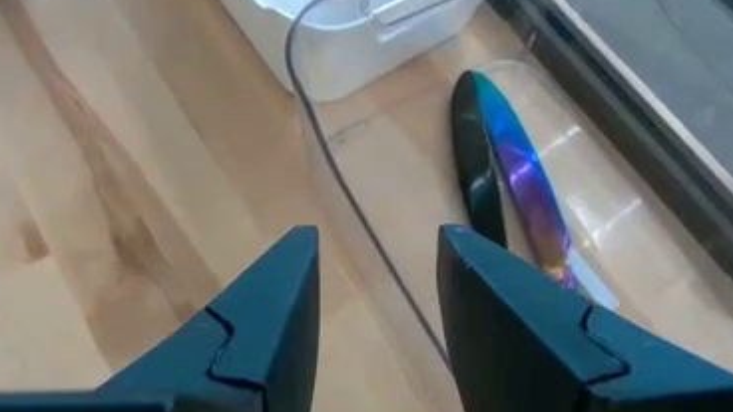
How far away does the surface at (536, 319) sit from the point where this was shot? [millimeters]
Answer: 75 mm
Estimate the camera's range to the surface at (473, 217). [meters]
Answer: 0.327 m
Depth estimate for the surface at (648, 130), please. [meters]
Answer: 0.338 m
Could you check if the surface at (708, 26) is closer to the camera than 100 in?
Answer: Yes
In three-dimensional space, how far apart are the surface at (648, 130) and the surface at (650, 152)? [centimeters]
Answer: 1.2 cm
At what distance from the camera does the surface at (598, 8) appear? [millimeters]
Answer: 351 mm
